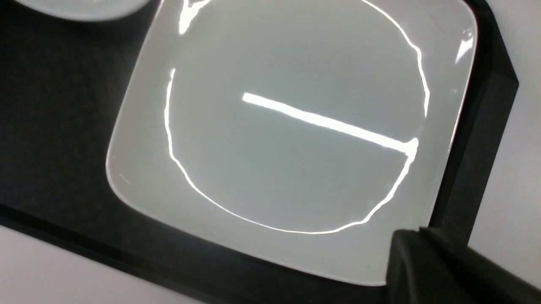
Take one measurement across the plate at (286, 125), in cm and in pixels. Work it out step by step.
True size ~ 26.0 cm
Opposite edges: (134, 68), (448, 154)
Apparent size = sqrt((448 - 134)**2 + (154 - 68)**2) = 326 px
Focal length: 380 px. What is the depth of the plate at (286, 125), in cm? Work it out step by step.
Depth = focal length * true size / apparent size = 380 * 26.0 / 326 = 30.3 cm
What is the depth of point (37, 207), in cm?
28.3
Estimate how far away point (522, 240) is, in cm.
31.8
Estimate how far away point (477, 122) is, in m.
0.313
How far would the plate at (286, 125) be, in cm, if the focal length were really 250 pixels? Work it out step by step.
Depth = focal length * true size / apparent size = 250 * 26.0 / 326 = 19.9 cm
